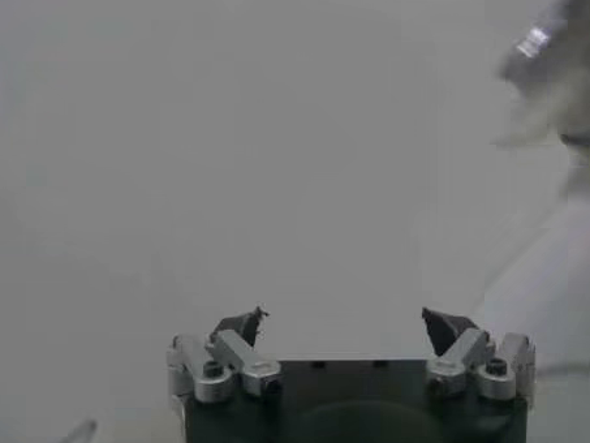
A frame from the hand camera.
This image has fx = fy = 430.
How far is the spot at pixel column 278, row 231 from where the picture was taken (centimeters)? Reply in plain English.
The depth is 62.2 cm.
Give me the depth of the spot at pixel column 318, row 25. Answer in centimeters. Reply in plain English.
That's 60.3 cm.
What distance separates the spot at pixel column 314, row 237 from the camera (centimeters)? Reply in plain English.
Somewhere near 62.1 cm.
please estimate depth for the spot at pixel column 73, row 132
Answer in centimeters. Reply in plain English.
62.7 cm.
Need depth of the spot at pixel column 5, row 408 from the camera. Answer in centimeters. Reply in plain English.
It's roughly 65.7 cm from the lens.
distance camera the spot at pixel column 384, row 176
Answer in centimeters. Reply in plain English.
61.2 cm from the camera.
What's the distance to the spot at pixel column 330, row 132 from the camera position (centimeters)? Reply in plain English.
About 61.1 cm.
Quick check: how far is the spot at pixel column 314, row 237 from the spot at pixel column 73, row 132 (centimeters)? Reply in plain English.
The distance is about 37.6 cm.
